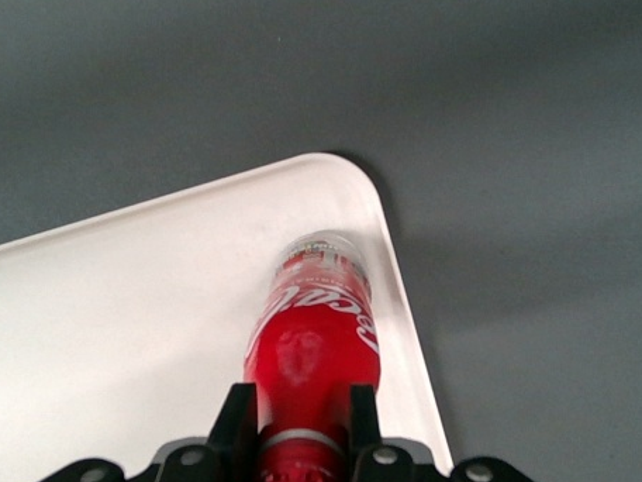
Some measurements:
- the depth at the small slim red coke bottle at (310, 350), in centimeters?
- Approximately 18.3 cm
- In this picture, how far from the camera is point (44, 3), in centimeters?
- Approximately 29.2 cm
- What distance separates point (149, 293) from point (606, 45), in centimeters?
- Approximately 28.4 cm
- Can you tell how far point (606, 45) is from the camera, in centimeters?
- Approximately 27.6 cm
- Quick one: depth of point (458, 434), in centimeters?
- Approximately 32.2 cm
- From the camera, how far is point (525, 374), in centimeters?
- Approximately 31.2 cm
